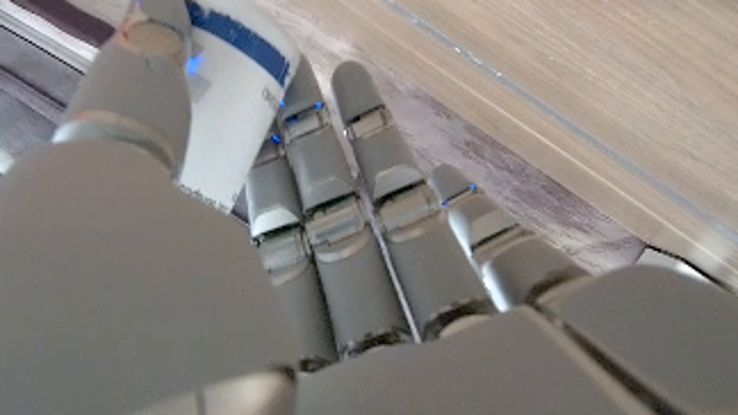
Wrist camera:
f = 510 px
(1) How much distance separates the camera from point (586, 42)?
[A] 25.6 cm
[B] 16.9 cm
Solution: [A] 25.6 cm
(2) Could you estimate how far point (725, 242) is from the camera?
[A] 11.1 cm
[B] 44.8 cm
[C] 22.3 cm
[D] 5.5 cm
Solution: [B] 44.8 cm
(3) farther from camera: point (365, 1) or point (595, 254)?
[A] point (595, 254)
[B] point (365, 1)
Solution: [A] point (595, 254)
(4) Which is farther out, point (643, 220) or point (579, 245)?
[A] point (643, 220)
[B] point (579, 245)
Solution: [B] point (579, 245)
